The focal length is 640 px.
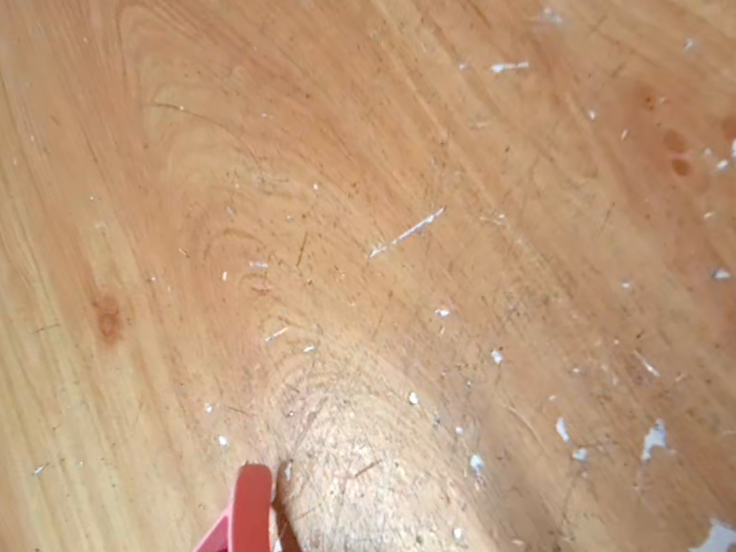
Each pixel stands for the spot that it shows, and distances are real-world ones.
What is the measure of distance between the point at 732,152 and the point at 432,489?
0.302 ft

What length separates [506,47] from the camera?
0.156 m

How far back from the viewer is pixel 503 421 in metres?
0.142

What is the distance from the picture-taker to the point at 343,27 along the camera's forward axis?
178 millimetres

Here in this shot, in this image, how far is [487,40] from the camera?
159mm

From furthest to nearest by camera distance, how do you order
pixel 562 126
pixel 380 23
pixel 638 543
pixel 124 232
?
pixel 124 232
pixel 380 23
pixel 562 126
pixel 638 543

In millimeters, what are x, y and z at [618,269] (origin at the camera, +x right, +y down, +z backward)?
(53, -1, -137)

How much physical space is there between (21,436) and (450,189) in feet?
0.553

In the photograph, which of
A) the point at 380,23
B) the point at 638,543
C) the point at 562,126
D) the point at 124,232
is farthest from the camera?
the point at 124,232

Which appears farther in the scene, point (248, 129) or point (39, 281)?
point (39, 281)

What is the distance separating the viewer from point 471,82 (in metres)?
0.159

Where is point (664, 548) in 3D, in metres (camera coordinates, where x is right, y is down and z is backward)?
(0.059, 0.051, -0.124)

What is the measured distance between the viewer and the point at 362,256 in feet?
0.542

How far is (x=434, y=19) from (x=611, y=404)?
9.7 cm

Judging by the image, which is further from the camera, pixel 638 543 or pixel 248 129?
pixel 248 129

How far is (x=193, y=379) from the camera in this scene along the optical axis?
18.5cm

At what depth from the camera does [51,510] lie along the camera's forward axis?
204 mm

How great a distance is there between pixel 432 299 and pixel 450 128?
3.9 centimetres

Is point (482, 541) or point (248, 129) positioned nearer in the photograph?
point (482, 541)

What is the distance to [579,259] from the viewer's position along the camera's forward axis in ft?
0.462

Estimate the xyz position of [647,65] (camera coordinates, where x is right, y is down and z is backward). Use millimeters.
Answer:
(59, -41, -141)

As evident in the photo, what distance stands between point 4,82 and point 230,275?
13.5 centimetres

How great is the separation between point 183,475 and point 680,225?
5.63 inches
